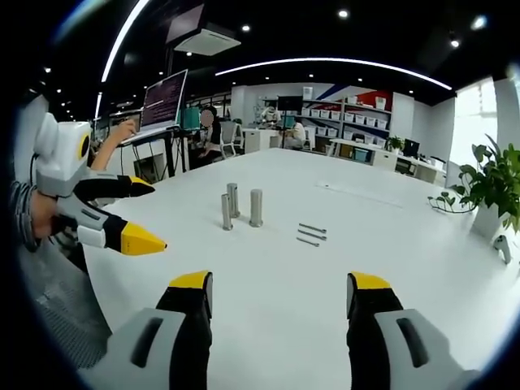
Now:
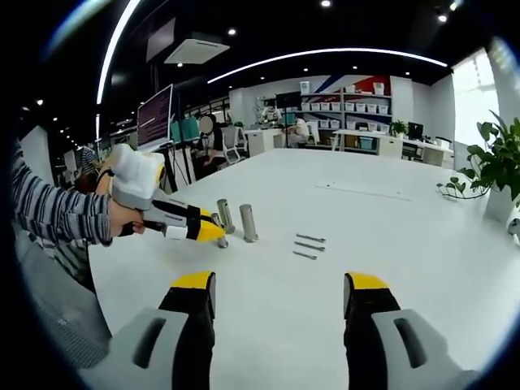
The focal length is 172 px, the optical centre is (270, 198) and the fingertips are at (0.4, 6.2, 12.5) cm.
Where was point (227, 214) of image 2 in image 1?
[235, 199]
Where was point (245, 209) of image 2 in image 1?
[256, 193]
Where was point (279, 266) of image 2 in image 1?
[284, 250]
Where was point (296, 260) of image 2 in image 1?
[299, 246]
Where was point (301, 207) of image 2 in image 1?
[302, 201]
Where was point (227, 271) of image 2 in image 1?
[229, 253]
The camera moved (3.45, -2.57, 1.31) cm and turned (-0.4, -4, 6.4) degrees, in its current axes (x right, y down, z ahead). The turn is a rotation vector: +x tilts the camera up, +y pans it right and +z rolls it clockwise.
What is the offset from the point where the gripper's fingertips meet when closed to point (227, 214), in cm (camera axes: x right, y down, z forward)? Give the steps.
Same point in image 1: (235, 199)
Lens distortion: small
Corrected for the turn = (235, 199) rotated by (0.4, 4, -6.4) degrees = (248, 201)
Disparity in x = 248 - 227 = 21 px
Pixels from centre = 248 - 270 = -22 px
Depth = (focal length * move right - pixels from centre * move ahead) / disparity = (172 * 3.45 - (-22) * 1.31) / 21 = (593.4 - (-28.82)) / 21 = 622.22 / 21 = 29.6 cm
Right of the camera ~ -7.5 cm
Down from the camera ~ 2.9 cm
Offset = (right, down, depth) - fingertips = (-7.5, 2.9, 29.6) - (0.4, 6.2, 12.5) = (-7.9, -3.3, 17.1) cm
Would the fingertips close on that exact spot? no
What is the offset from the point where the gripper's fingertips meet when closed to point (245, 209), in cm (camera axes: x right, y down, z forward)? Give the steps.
Same point in image 1: (256, 193)
Lens distortion: small
Corrected for the turn = (256, 193) rotated by (0.4, 4, -6.4) degrees = (267, 193)
Disparity in x = 267 - 245 = 22 px
Pixels from centre = 267 - 270 = -3 px
Depth = (focal length * move right - pixels from centre * move ahead) / disparity = (172 * 3.45 - (-3) * 1.31) / 22 = (593.4 - (-3.93)) / 22 = 597.33 / 22 = 27.2 cm
Right of the camera = (x - centre x) * depth / focal length = (245 - 270) * 27.2 / 172 = -4.0 cm
Down from the camera = (y - centre y) * depth / focal length = (209 - 198) * 27.2 / 172 = 1.7 cm
Offset = (right, down, depth) - fingertips = (-4.0, 1.7, 27.2) - (0.4, 6.2, 12.5) = (-4.4, -4.5, 14.7) cm
Would the fingertips close on that exact spot? no
